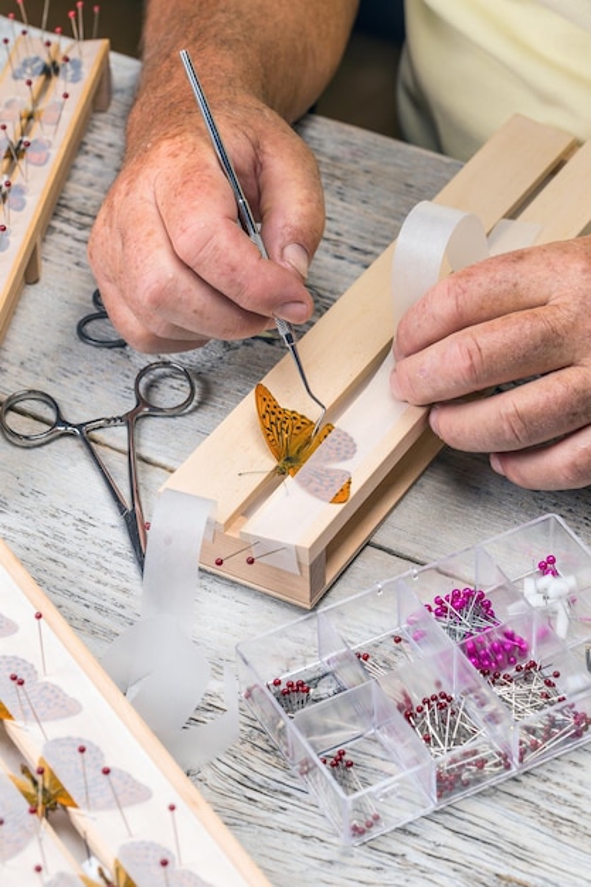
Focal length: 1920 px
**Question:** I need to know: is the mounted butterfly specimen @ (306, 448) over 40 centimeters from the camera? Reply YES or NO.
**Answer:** YES

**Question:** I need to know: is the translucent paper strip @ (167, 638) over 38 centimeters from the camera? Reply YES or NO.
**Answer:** YES

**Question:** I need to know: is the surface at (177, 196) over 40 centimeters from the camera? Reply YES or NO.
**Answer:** YES

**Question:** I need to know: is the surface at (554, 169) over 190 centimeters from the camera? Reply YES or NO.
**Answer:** NO

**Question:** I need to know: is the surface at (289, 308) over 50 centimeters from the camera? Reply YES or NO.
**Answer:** YES

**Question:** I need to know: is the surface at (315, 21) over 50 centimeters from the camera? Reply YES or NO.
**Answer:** YES

